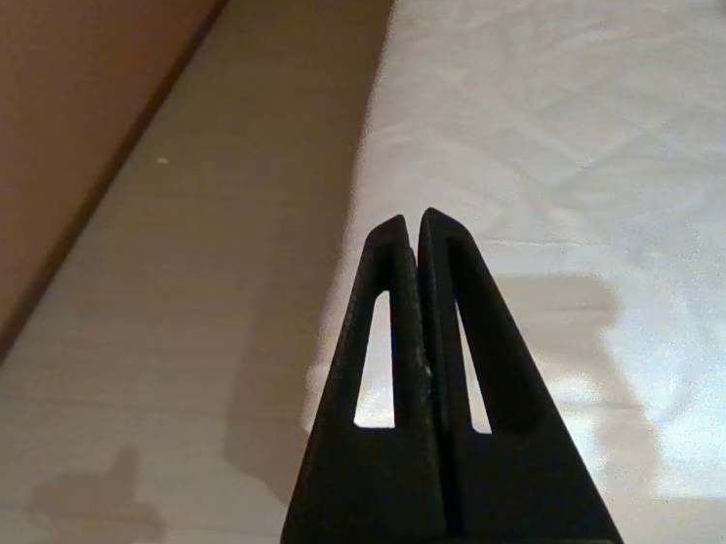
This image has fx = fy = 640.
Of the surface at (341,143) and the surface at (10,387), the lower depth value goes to the surface at (10,387).
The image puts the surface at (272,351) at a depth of 117.9 cm.
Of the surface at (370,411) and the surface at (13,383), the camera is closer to the surface at (370,411).
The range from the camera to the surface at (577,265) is 54.4 cm.
